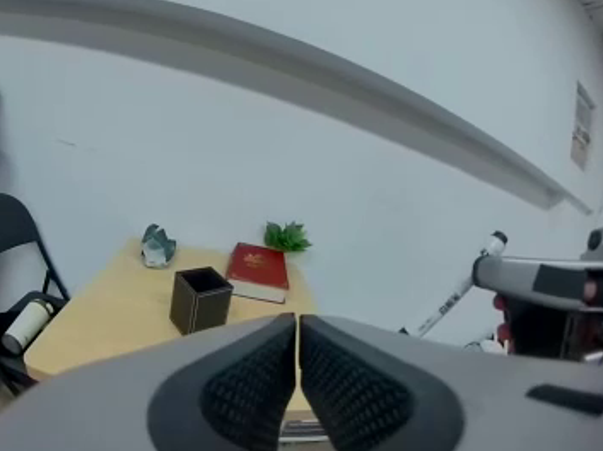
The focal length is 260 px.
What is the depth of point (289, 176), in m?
0.944
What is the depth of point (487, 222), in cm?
126.5
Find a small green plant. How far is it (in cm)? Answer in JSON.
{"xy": [287, 234], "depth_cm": 95.0}
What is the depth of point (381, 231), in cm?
108.1
